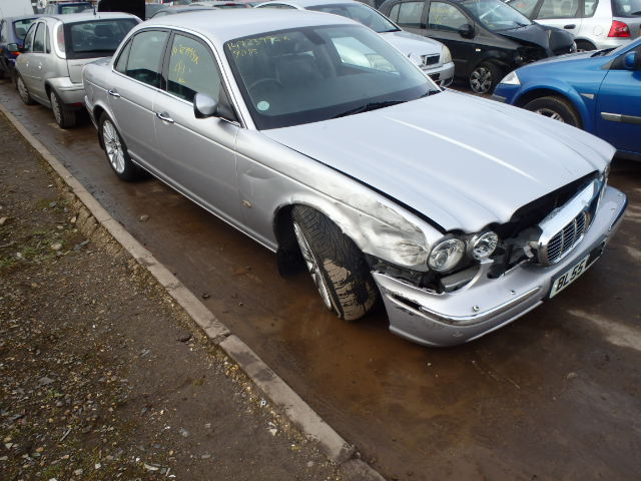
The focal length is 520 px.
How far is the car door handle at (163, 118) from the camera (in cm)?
344.3
